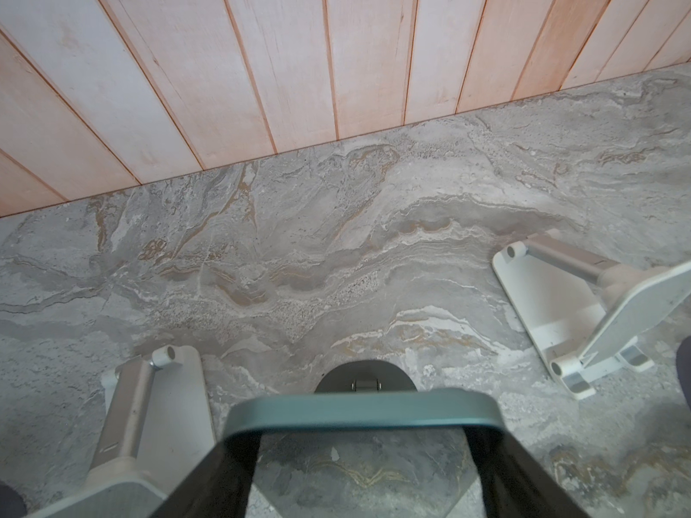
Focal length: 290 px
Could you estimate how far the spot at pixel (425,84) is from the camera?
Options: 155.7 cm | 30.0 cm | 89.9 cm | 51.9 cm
30.0 cm
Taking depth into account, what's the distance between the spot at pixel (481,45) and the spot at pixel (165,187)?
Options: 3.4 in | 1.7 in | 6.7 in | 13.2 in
13.2 in
